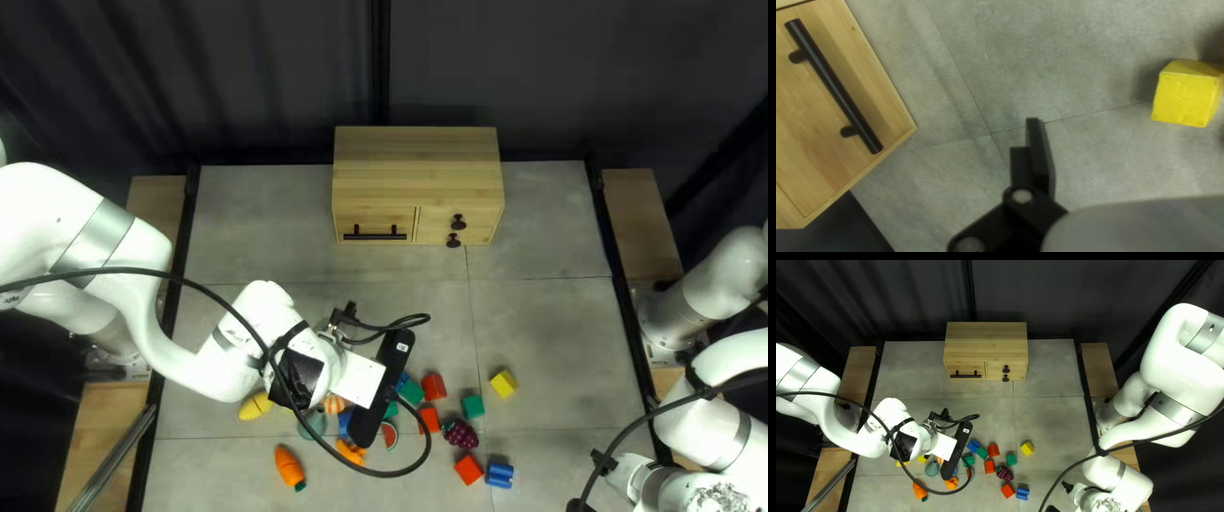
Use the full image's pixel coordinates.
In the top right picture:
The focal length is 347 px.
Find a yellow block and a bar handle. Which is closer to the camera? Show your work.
Yellow block: at (1187, 93), depth ≈ 24.1 cm
Bar handle: at (833, 86), depth ≈ 28.7 cm
Comparison: 24.1 < 28.7
Closer to the camera: yellow block
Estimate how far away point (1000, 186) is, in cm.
40.6
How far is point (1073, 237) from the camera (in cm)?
7.5
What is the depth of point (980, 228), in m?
0.10
